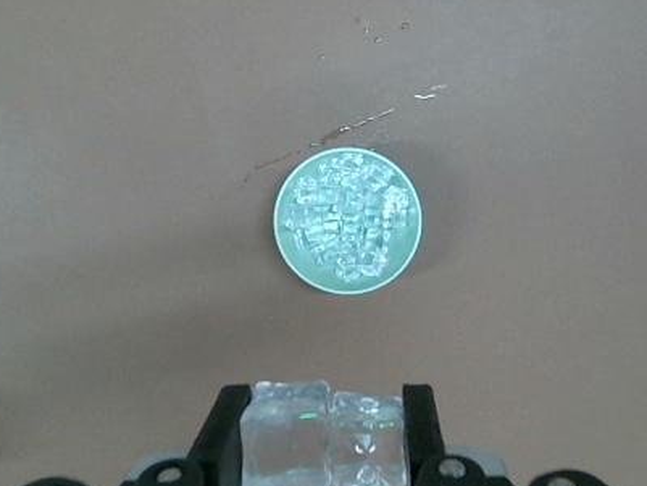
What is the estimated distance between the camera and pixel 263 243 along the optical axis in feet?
2.07

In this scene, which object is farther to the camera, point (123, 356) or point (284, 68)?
point (123, 356)

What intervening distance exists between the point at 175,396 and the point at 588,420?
1.396 feet

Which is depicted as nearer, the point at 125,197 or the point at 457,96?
the point at 457,96

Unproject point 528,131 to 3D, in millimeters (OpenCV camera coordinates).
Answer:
(201, -109, 594)

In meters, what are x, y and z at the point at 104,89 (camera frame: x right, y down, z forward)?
(-0.214, -0.150, 0.614)

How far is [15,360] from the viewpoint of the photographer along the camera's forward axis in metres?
0.67

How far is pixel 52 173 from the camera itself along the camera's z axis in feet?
2.08

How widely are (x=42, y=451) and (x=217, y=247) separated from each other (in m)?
0.28

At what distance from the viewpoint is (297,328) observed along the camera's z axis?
2.112 feet

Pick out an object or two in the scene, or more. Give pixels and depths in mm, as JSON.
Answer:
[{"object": "bowl", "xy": [346, 222], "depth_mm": 593}]

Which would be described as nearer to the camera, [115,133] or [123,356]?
[115,133]

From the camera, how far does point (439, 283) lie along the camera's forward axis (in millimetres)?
626

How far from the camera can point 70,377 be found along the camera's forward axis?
669mm

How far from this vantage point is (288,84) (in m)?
0.60

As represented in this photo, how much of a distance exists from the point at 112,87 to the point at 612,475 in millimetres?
644

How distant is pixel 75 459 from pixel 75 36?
0.43 m

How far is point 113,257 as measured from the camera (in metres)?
0.64
